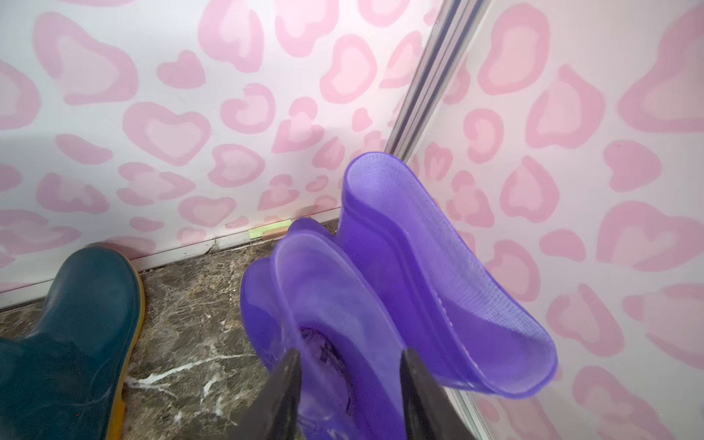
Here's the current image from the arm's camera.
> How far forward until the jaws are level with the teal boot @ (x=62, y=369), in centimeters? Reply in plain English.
Ignoring sideways offset, the teal boot @ (x=62, y=369) is ahead of the fingertips along the tool axis by 8.8 cm.
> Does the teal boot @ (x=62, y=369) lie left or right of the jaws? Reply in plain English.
With respect to the fingers, the teal boot @ (x=62, y=369) is located on the left.
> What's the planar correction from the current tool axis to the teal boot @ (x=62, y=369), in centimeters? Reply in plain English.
Aligning the claw with the teal boot @ (x=62, y=369) in the gripper's frame takes 28.0 cm to the left and 13.8 cm down.
